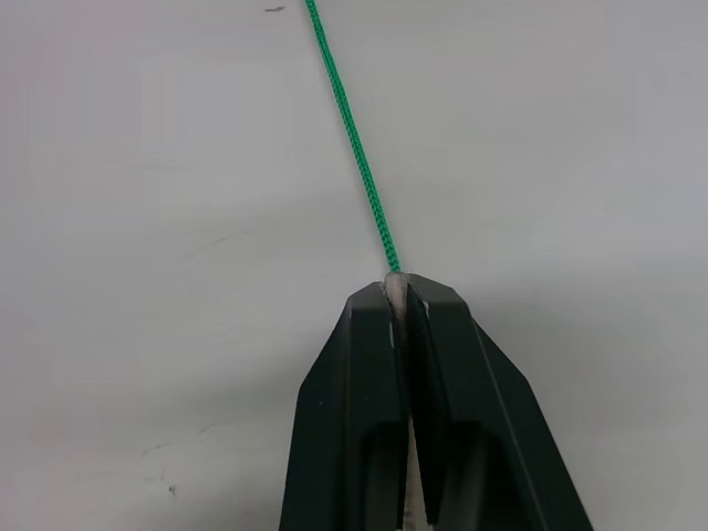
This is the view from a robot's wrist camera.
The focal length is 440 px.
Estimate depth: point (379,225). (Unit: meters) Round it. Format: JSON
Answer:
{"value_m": 0.11}
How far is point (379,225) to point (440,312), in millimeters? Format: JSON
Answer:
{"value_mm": 44}
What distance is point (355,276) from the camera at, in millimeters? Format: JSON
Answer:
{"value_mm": 109}
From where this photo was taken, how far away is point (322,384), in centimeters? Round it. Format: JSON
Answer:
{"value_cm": 7}
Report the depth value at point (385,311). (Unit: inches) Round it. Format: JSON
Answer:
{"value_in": 3}
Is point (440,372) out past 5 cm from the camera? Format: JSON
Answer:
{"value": true}
